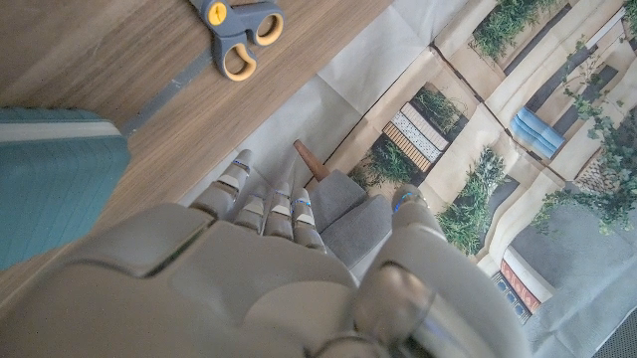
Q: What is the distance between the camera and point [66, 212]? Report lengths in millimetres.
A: Around 168 mm.
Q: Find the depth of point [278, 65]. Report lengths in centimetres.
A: Point [278, 65] sits about 33.9 cm away.
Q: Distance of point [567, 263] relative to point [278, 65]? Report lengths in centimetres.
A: The distance is about 73.4 cm.
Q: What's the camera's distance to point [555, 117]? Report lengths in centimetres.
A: Approximately 53.5 cm.
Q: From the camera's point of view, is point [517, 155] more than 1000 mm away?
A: No
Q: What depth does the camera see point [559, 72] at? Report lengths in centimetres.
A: Looks like 54.1 cm.
